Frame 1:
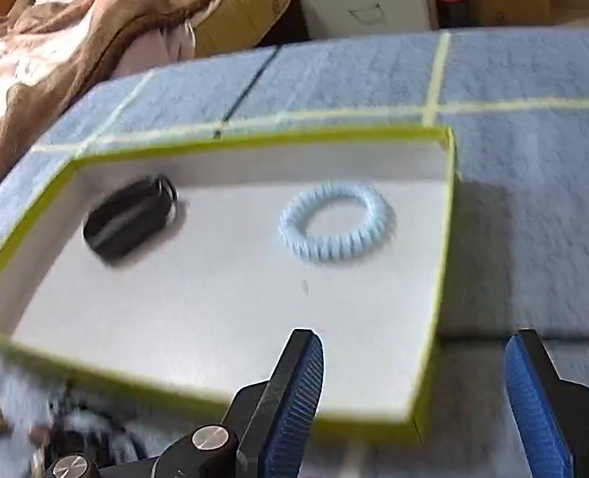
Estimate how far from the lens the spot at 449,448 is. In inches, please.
~6in.
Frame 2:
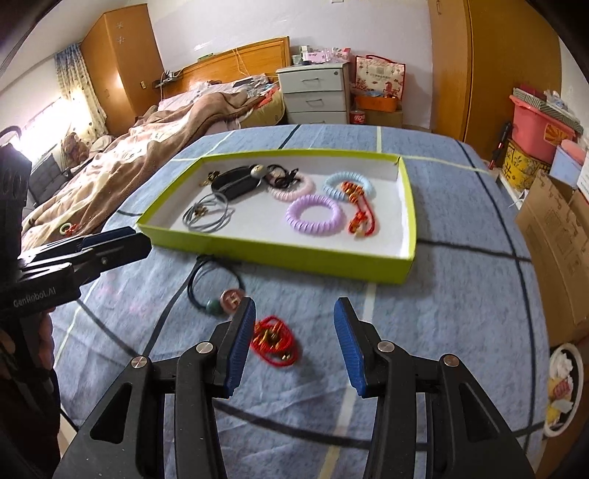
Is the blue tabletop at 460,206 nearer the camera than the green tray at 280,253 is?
No.
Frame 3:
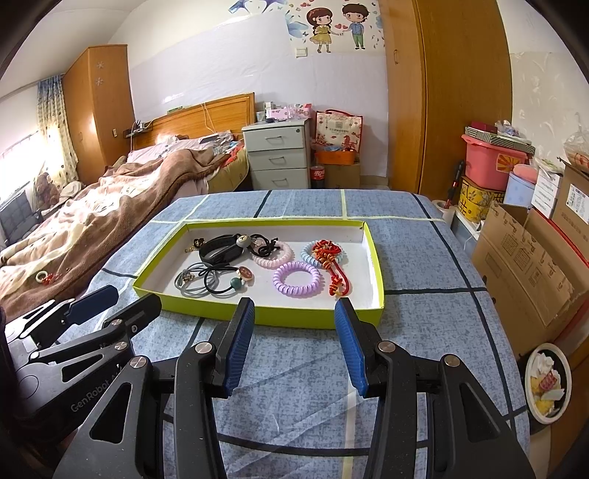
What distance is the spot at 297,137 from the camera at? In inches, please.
~50in.
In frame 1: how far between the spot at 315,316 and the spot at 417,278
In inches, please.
~2in.
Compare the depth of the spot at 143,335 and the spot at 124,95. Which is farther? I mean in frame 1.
The spot at 124,95.
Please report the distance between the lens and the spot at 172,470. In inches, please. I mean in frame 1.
~3in.
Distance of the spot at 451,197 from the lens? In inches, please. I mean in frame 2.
~8in.
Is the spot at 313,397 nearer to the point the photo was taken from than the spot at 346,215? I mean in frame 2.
Yes.
